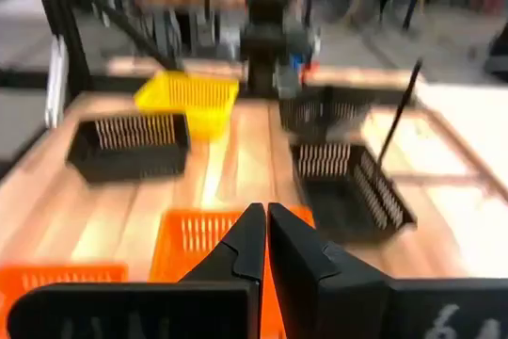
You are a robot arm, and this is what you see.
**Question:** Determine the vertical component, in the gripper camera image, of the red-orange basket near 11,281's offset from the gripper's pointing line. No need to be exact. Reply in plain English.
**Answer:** In the wrist camera image, the vertical offset of the red-orange basket near 11,281 from the gripper's pointing line is 13 cm down.

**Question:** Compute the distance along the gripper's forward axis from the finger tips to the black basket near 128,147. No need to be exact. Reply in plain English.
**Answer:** Looking down the gripper's axis, the fingertips are behind the black basket near 128,147 by 37 cm.

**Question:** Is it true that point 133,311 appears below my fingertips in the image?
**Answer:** Yes.

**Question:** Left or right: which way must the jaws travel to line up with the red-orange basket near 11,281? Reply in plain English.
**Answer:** The red-orange basket near 11,281 is positioned to the gripper's left.

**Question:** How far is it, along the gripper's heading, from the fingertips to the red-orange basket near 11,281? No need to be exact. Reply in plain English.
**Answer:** Along the gripper's pointing direction, the red-orange basket near 11,281 lies ahead of the fingertips by 12 cm.

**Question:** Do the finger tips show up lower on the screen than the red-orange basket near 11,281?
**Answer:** No.

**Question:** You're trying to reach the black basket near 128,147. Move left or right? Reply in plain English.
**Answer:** With the gripper as reference, the black basket near 128,147 sits to the left.

